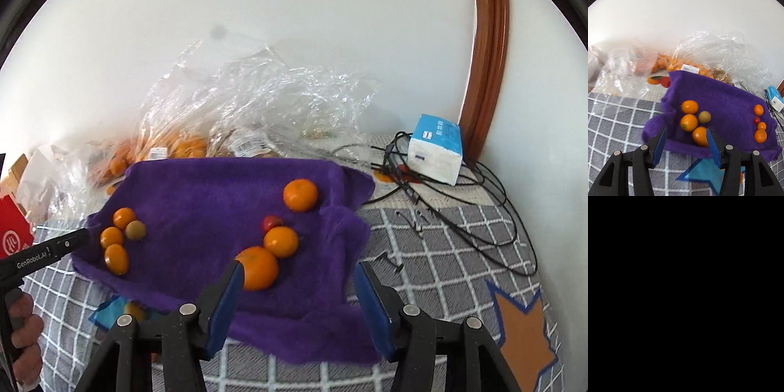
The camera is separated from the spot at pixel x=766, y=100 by 14 inches.
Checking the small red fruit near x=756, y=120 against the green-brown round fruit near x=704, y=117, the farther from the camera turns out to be the small red fruit.
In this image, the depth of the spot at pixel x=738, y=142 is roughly 7 inches.
